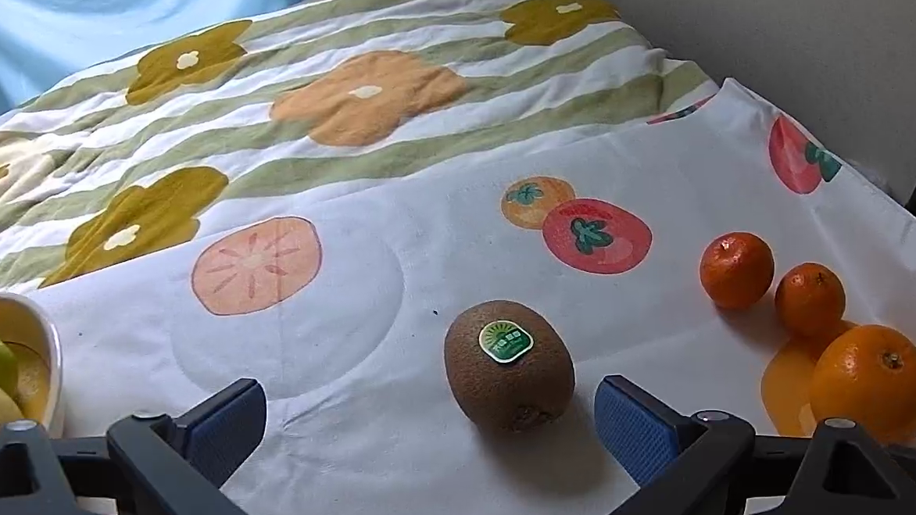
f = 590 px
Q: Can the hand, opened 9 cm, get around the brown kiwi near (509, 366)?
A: Yep
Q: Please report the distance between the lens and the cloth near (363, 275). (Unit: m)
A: 0.315 m
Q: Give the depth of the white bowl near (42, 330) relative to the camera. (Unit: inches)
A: 10.4 in
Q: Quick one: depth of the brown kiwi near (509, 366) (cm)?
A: 21.7 cm
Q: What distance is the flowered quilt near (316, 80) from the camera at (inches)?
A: 36.1 in
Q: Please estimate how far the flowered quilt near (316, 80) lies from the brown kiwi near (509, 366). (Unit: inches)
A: 31.6 in
